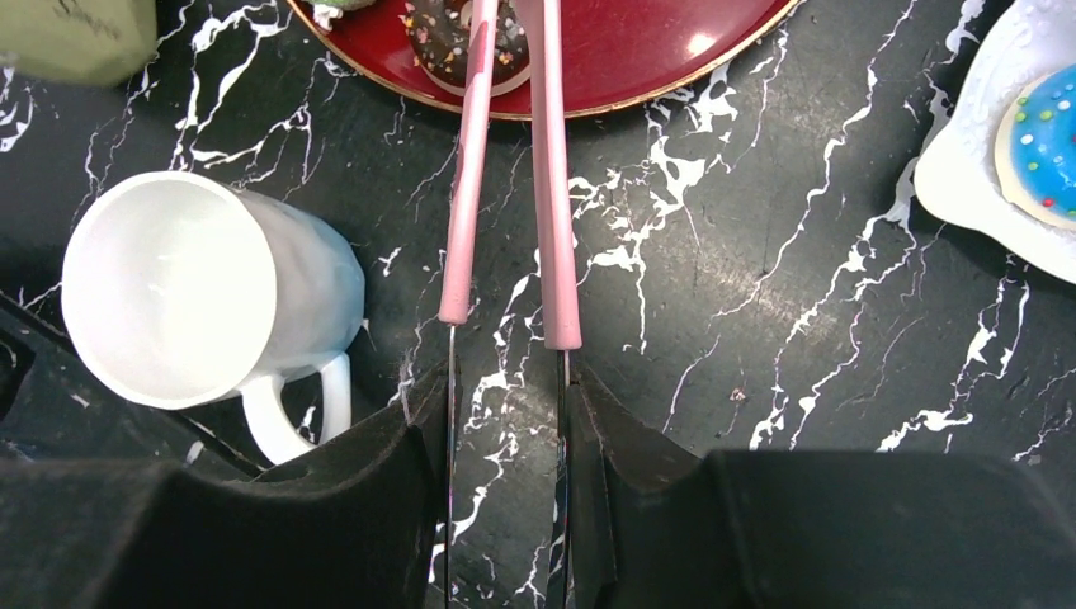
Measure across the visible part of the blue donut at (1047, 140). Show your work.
Actual size ≈ 5.6 cm
Opposite edges: (1034, 81), (1034, 217)
Size in pixels = 217 - 81 = 136 px
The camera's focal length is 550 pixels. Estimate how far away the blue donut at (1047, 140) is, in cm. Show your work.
Depth = focal length * actual size / size in pixels = 550 * 5.6 / 136 = 22.6 cm
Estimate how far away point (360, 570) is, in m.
0.06
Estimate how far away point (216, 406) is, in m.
0.29
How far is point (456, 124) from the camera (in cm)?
27.5
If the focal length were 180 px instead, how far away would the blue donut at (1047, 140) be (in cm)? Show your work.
Depth = focal length * actual size / size in pixels = 180 * 5.6 / 136 = 7.4 cm
